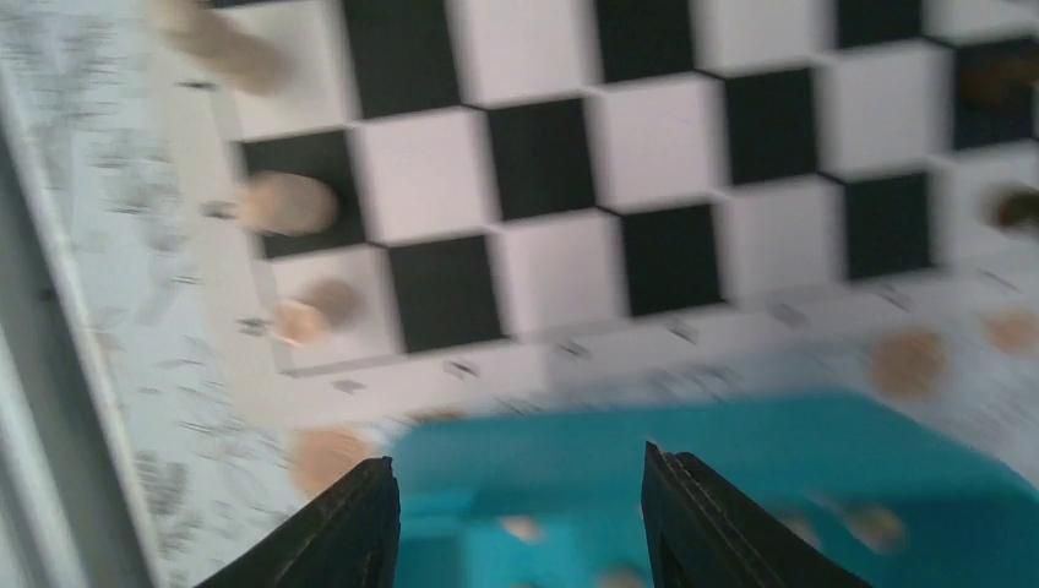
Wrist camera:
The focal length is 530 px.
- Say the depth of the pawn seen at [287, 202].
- approx. 0.130 m
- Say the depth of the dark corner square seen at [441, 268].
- approx. 0.167 m
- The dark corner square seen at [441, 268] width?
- approx. 0.030 m
